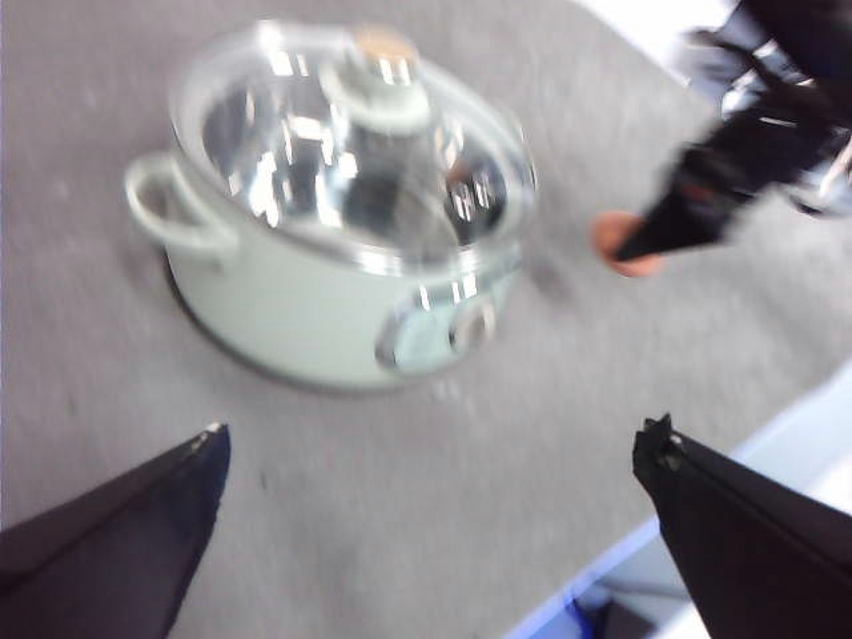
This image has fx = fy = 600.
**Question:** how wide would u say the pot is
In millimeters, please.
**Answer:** 220

